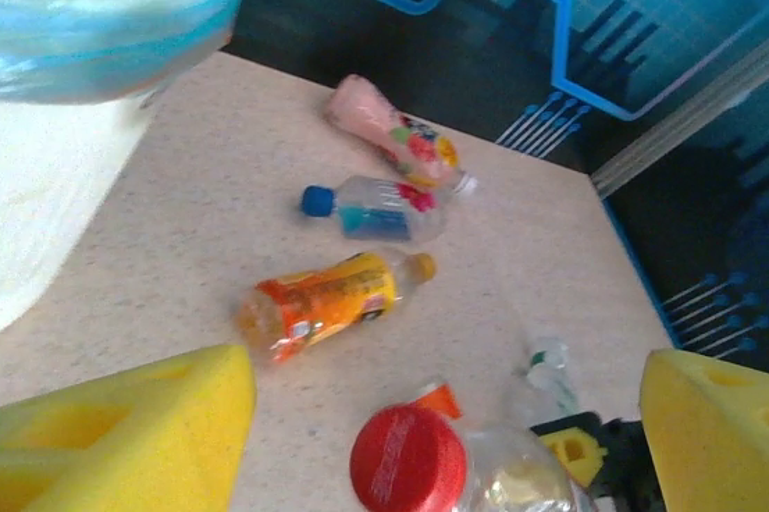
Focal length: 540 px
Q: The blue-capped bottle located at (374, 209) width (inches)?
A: roughly 2.6 in
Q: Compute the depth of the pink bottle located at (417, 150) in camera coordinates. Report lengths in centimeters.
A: 64.9 cm, roughly.
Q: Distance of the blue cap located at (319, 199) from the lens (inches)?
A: 20.5 in, roughly.
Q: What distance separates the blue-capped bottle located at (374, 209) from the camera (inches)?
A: It's about 21.5 in away.
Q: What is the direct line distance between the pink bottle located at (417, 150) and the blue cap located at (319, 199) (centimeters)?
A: The distance is about 16.6 cm.
